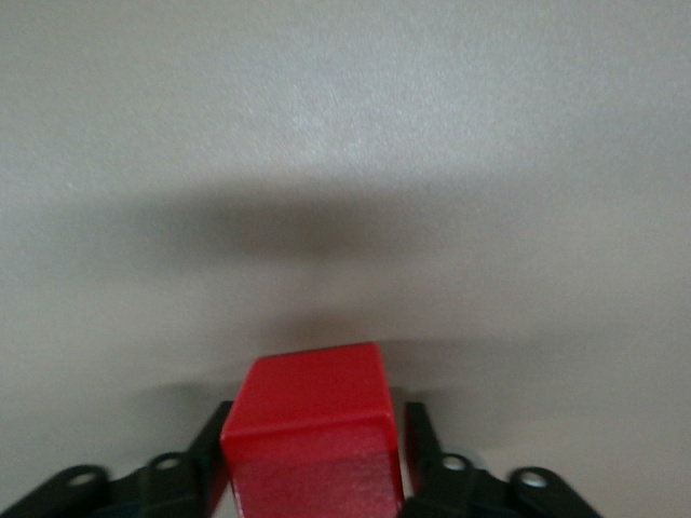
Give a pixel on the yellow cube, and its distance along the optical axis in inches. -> I can't tell, because I don't see any yellow cube.
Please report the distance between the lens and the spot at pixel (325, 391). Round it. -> 5 inches
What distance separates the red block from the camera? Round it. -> 5 inches
